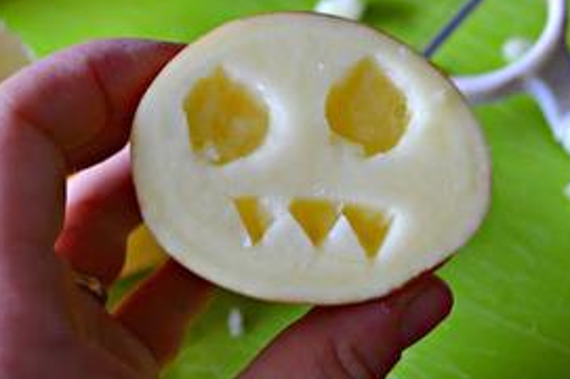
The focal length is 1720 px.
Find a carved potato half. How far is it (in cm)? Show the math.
Position in the image: (306, 161)
Opposite edges: (133, 140), (486, 182)
Apparent size = sqrt((486 - 133)**2 + (182 - 140)**2) = 355 px
Physical size ~ 6.6 cm
Depth = focal length * physical size / apparent size = 1720 * 6.6 / 355 = 32.0 cm
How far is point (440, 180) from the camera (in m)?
0.32
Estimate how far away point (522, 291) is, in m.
0.40
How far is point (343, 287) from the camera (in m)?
0.31
